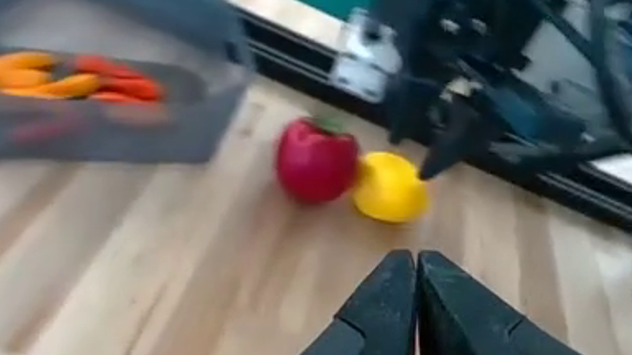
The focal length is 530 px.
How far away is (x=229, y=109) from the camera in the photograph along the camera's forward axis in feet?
1.291

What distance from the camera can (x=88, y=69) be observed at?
435mm

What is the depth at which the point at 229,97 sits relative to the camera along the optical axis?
386 millimetres

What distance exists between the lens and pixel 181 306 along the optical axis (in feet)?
1.104

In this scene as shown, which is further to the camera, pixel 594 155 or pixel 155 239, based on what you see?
pixel 594 155

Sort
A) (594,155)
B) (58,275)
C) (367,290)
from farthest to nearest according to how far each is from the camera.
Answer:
(594,155) > (58,275) > (367,290)

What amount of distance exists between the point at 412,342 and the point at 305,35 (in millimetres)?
575

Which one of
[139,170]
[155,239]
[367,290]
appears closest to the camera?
[367,290]

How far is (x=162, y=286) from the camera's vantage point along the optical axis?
34.1cm

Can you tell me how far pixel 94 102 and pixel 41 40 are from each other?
0.145m

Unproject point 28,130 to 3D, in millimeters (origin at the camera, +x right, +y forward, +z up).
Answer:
(-186, 367, 30)

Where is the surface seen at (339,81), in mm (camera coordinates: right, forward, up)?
(25, 537, 96)

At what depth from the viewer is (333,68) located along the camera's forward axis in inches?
22.22

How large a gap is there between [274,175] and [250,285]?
11.0 cm

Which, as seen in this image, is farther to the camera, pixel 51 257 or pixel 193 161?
pixel 193 161

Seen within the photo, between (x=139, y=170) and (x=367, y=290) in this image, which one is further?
(x=139, y=170)

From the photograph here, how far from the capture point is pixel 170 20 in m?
0.512

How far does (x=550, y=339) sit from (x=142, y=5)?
516 mm

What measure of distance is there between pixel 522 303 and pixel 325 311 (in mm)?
180

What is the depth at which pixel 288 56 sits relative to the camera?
1.854ft

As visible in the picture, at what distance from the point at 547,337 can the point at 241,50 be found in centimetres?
37.9

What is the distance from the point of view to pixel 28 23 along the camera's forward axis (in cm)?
47.3

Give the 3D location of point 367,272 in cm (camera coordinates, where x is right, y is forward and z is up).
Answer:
(4.0, 40.2, -7.2)
